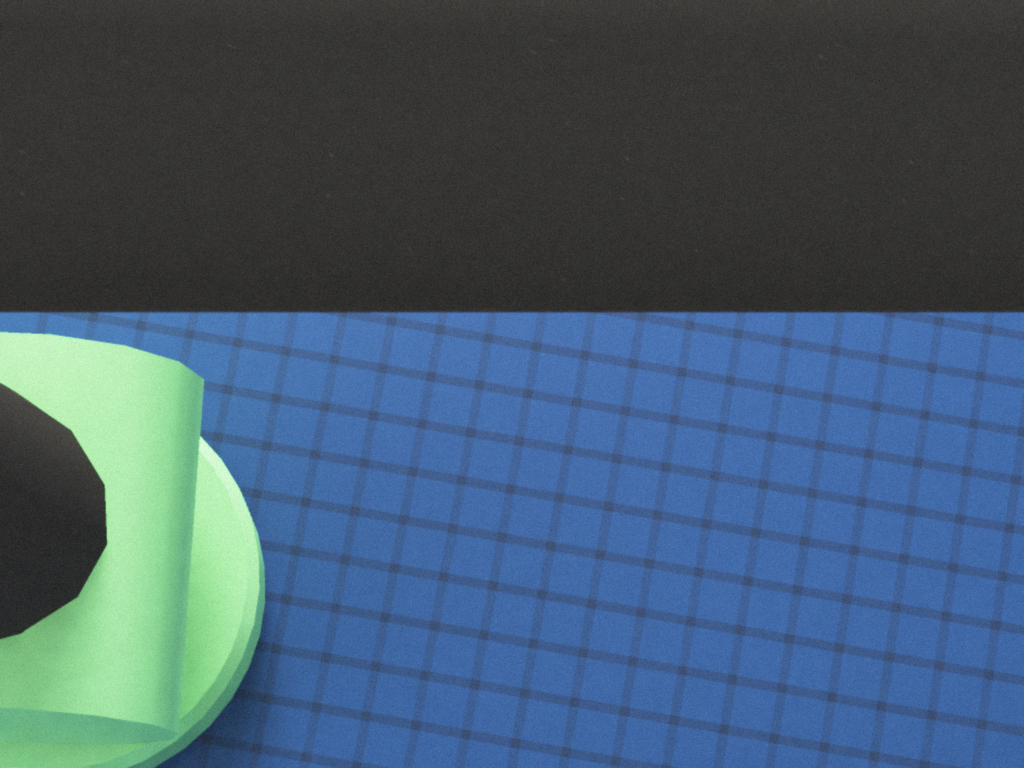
* **greater camera distance (the spot at pixel (220, 217), the spot at pixel (232, 550)):** spot at pixel (232, 550)
* **camera range to the spot at pixel (786, 529) (m):** 1.017
* **camera range to the spot at pixel (661, 520) (m):** 1.018
* **depth reading for the spot at pixel (859, 340) (m):** 1.034
* **the spot at pixel (859, 340) / the spot at pixel (220, 217) distance (m):** 0.580
* **camera-to-spot at pixel (133, 406) distance (m):** 0.884
